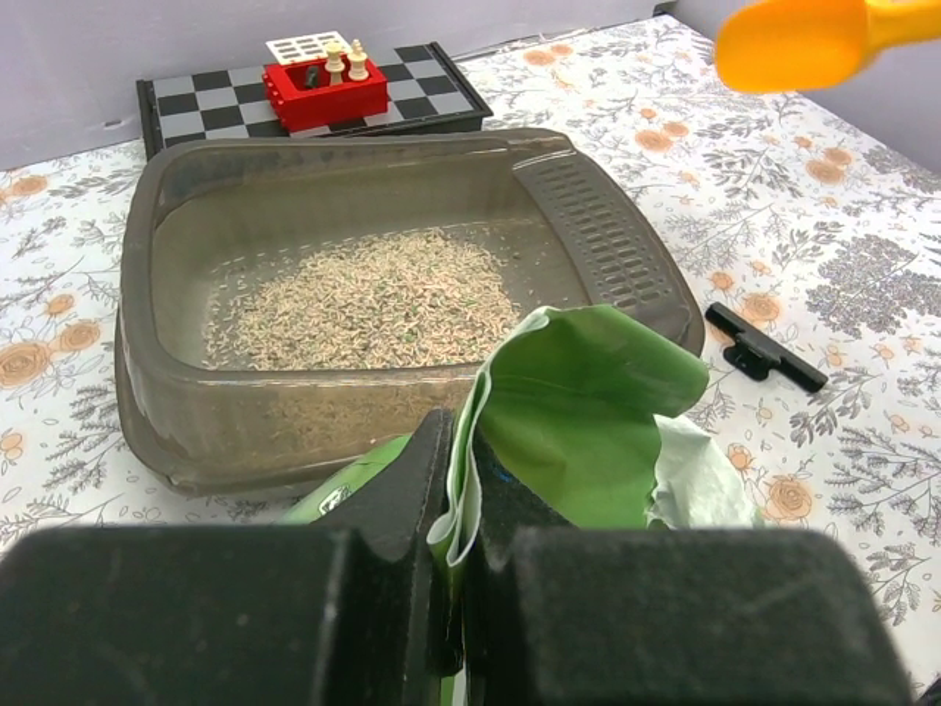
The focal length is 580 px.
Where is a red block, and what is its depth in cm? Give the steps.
Position in the image: (302, 109)
Endpoints: (269, 100), (386, 84)
Apparent span = √((386 − 269)² + (100 − 84)²) = 118 px
Real span ≈ 10.7 cm
Distance = focal length × real span / apparent span = 580 × 10.7 / 118 = 52.6 cm
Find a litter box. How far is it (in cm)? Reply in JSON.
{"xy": [224, 214], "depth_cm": 44.0}
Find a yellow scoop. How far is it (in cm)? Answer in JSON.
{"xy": [782, 44], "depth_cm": 35.6}
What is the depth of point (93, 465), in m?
0.36
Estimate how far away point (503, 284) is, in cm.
46.9
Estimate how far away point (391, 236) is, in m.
0.49
